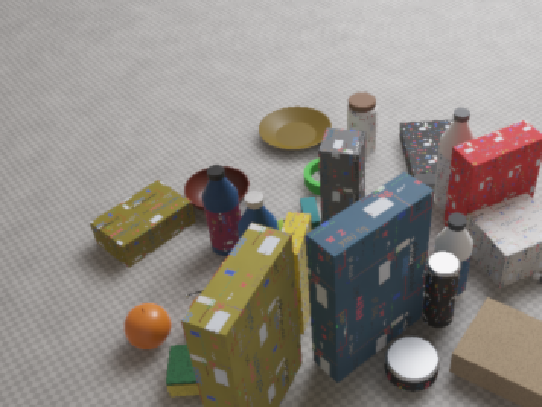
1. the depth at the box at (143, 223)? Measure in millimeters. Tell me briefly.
The box at (143, 223) appears at a camera distance of 1334 millimetres.
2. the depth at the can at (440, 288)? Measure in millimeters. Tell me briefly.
The can at (440, 288) appears at a camera distance of 1097 millimetres.
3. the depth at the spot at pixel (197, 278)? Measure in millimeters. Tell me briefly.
The spot at pixel (197, 278) appears at a camera distance of 1297 millimetres.
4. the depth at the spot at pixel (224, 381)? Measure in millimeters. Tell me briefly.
The spot at pixel (224, 381) appears at a camera distance of 899 millimetres.
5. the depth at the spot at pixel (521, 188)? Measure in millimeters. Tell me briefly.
The spot at pixel (521, 188) appears at a camera distance of 1285 millimetres.
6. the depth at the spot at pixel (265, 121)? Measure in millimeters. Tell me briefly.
The spot at pixel (265, 121) appears at a camera distance of 1611 millimetres.
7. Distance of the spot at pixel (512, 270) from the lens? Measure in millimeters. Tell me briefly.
Measured from the camera, the spot at pixel (512, 270) is 1198 millimetres away.
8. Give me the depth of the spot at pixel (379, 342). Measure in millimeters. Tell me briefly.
The estimated depth of the spot at pixel (379, 342) from the camera is 1128 millimetres.
